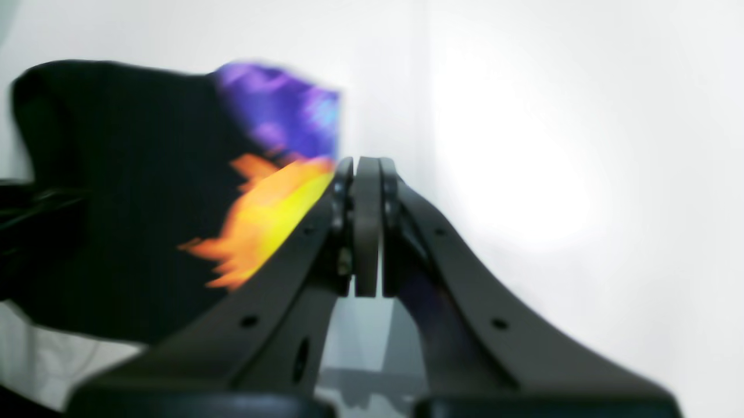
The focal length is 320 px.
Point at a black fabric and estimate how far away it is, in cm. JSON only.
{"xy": [132, 137], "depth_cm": 24.4}
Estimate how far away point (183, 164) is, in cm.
23.9
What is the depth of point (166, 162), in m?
0.240
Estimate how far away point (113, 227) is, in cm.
24.3
